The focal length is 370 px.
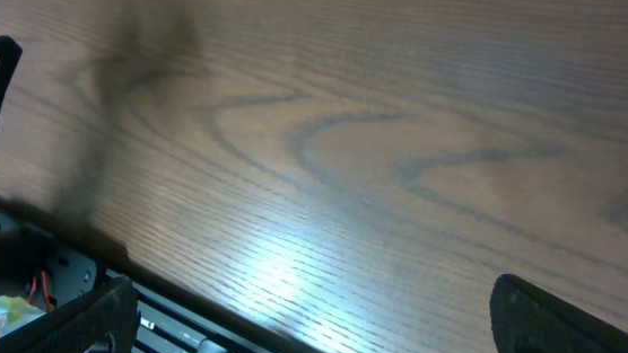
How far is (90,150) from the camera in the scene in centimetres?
39.4

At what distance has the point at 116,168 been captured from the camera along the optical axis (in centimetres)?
38.0

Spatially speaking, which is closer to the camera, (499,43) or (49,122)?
(499,43)

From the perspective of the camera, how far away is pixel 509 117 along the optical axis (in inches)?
10.40

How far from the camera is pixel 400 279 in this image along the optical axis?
279 mm

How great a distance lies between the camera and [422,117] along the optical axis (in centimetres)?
28.4

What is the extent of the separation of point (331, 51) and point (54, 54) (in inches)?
13.63

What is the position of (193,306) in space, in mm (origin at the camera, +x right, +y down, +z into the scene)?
(-110, 119, 336)

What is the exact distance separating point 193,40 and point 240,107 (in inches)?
3.63

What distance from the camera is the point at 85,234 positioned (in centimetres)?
38.7

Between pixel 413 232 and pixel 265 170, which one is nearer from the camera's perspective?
pixel 413 232

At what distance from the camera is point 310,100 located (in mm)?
316

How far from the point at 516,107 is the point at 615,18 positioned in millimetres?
84

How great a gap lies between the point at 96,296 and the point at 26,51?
0.515m

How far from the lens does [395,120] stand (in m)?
0.291

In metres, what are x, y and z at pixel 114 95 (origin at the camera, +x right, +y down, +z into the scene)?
(-0.216, -0.088, 0.390)

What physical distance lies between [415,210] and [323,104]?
115mm

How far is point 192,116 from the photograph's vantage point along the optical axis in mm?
354

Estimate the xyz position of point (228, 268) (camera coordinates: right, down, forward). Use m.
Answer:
(-0.076, 0.083, 0.327)

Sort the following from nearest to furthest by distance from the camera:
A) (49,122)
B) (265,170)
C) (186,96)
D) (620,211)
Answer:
(620,211) → (265,170) → (186,96) → (49,122)

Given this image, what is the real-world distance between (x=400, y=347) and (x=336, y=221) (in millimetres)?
105

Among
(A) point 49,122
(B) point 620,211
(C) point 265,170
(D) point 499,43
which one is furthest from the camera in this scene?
(A) point 49,122
